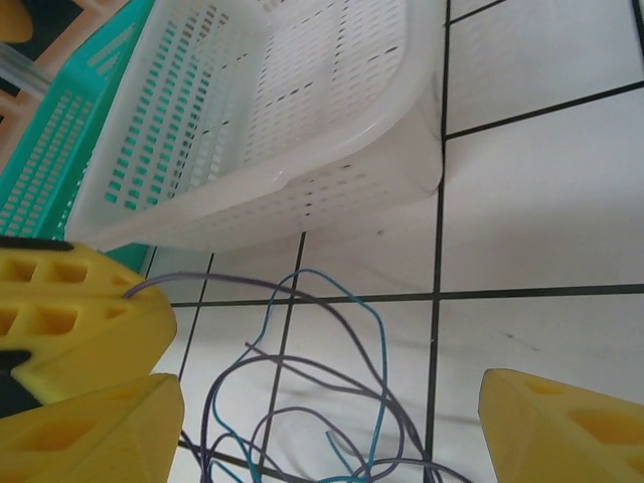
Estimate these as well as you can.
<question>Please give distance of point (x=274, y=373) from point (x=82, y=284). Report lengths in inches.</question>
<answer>6.2 inches</answer>
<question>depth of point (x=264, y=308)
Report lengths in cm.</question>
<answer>27.8 centimeters</answer>
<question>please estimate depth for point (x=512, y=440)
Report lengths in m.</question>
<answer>0.079 meters</answer>
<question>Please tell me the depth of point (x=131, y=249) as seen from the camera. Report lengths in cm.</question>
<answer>39.1 centimeters</answer>
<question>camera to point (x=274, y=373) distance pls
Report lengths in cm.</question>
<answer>24.9 centimeters</answer>
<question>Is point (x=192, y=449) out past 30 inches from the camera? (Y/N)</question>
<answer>N</answer>
